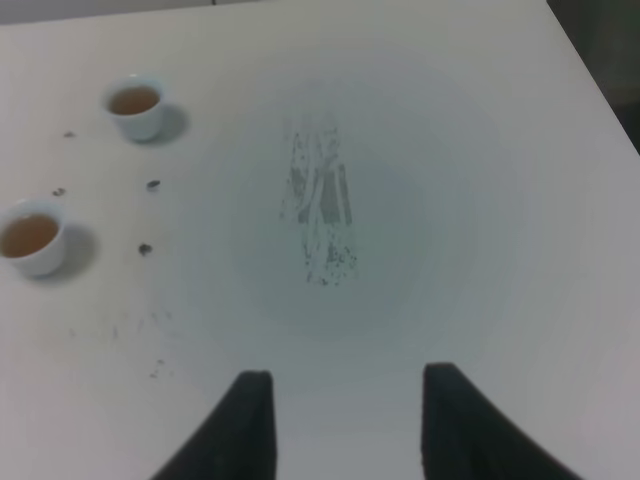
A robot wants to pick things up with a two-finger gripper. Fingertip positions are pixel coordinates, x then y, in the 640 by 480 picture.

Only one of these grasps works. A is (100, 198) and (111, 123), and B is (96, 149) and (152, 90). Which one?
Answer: B

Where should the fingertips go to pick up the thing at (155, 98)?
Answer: [[96, 134], [184, 110]]

